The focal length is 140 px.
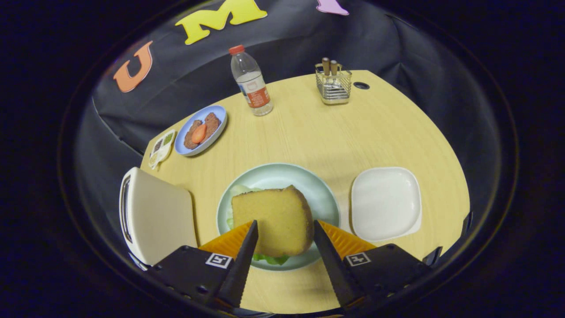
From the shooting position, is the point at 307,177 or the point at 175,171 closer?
the point at 307,177

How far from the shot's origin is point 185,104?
503 millimetres

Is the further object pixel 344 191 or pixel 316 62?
pixel 316 62

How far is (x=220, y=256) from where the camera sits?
62mm

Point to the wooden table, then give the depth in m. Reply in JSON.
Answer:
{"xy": [309, 128], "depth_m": 0.314}

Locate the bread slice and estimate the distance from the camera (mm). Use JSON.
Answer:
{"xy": [269, 221], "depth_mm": 151}

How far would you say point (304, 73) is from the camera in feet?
1.806

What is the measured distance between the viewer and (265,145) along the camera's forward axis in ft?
1.005

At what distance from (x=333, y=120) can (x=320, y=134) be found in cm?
6.1

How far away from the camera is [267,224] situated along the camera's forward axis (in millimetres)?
150

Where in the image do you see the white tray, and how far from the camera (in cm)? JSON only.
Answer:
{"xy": [384, 202], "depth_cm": 18.7}

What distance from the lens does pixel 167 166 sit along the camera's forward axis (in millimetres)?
338

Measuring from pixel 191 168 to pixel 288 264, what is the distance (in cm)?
33.1

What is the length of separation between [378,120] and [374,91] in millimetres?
174

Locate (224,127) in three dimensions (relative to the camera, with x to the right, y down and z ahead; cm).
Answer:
(-18.0, -11.4, 37.3)

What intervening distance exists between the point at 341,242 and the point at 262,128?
31.9cm

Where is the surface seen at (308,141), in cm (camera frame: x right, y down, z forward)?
(4.5, -4.8, 29.3)

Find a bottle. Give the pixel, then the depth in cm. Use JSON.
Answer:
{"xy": [250, 81], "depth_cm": 25.9}

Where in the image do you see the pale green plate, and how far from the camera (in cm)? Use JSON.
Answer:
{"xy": [282, 175], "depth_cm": 24.8}

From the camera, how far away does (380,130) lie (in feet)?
0.901

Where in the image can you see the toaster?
[154, 216]

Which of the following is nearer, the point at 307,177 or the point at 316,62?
the point at 307,177

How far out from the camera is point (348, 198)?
21.3cm
